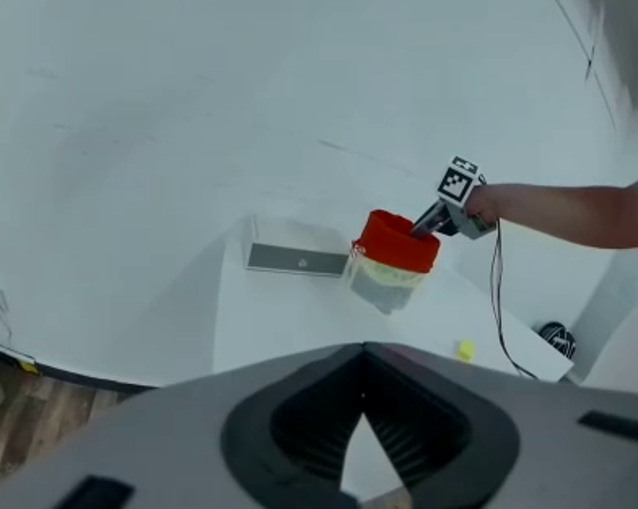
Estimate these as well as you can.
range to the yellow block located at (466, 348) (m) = 0.455
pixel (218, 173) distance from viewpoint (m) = 0.552
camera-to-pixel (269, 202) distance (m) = 0.618
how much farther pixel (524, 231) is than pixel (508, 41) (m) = 0.446
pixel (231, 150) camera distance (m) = 0.536
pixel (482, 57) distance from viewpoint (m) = 0.543
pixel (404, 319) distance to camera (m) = 0.525
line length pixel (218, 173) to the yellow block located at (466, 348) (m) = 0.683
